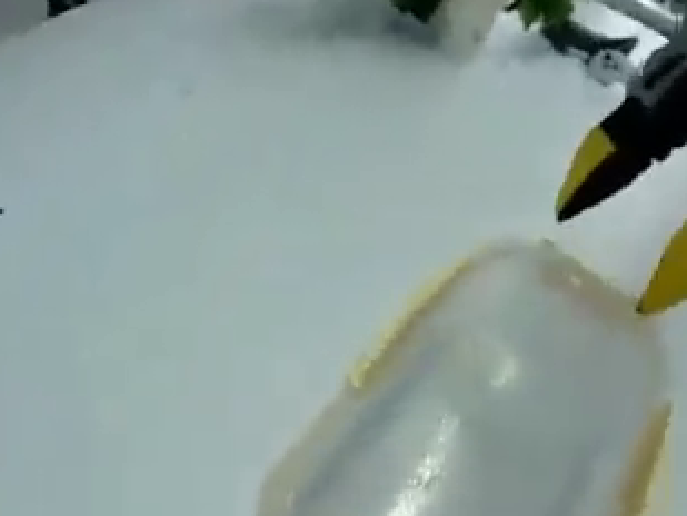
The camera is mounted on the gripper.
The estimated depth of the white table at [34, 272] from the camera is 0.270m.
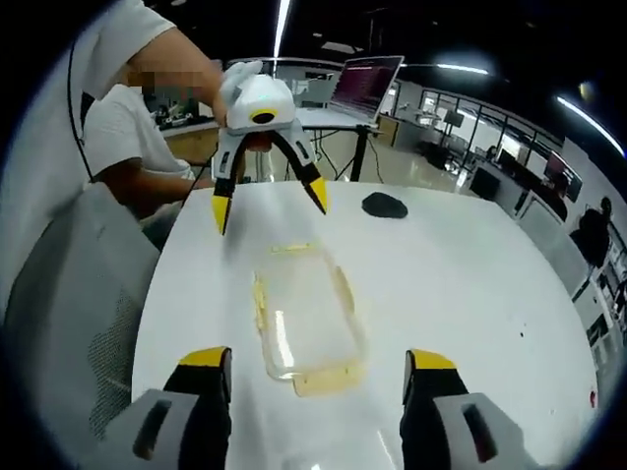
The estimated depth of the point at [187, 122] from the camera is 1.337m.
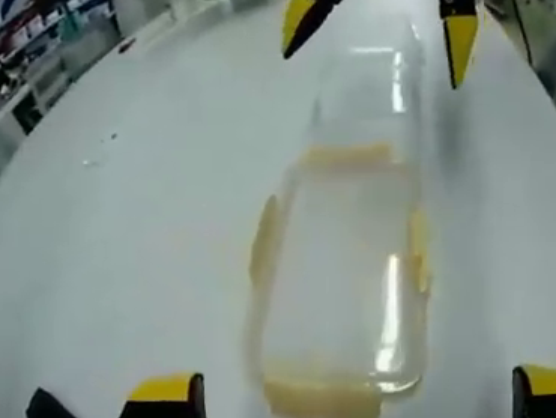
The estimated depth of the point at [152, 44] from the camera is 0.778m.
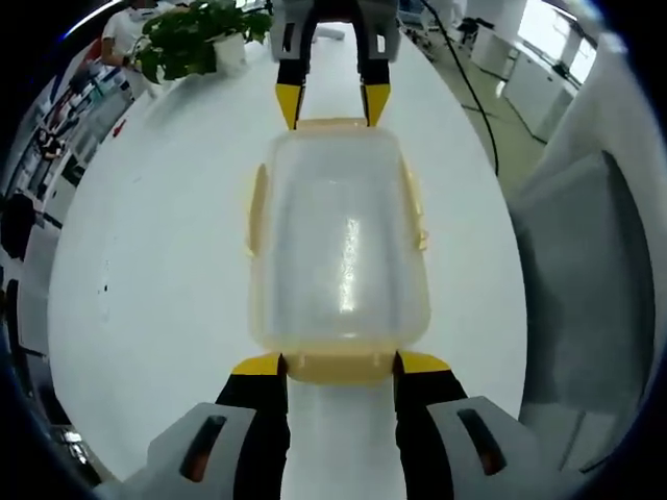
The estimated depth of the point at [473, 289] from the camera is 0.193m.
